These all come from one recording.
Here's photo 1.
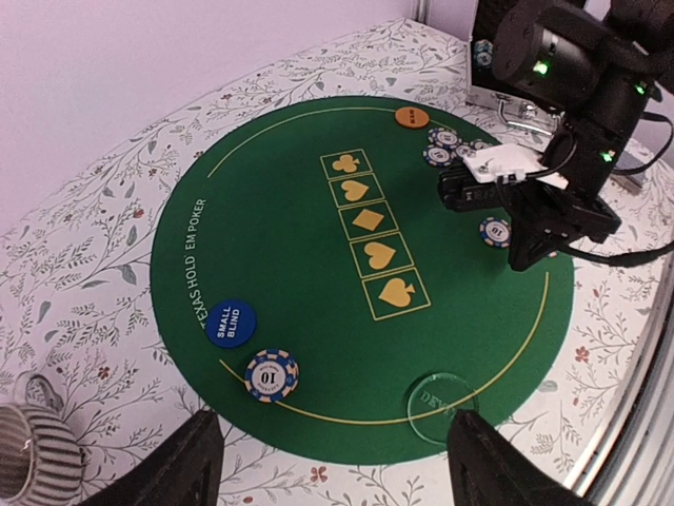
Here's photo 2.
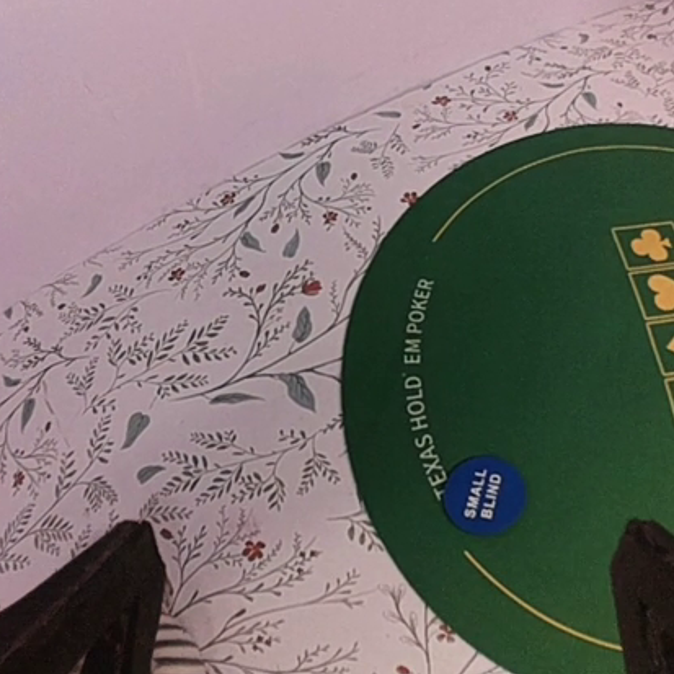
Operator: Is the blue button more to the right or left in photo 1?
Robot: Left
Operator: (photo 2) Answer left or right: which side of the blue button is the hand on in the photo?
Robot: Left
